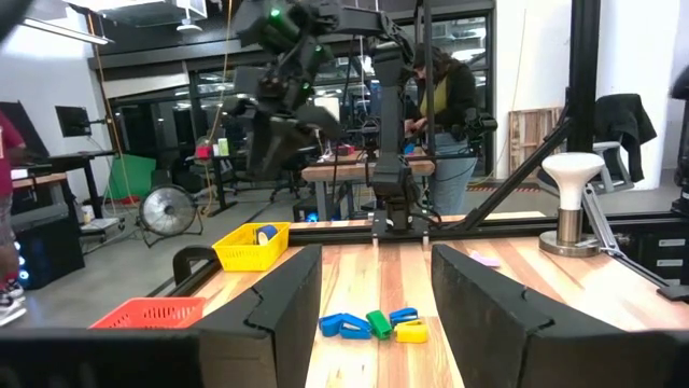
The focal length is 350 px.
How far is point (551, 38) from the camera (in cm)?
429.5
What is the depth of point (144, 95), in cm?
483.8
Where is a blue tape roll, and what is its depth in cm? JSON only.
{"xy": [266, 232], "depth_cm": 74.6}
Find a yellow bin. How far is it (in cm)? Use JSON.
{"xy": [242, 254], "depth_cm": 66.2}
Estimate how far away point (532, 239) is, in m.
0.709
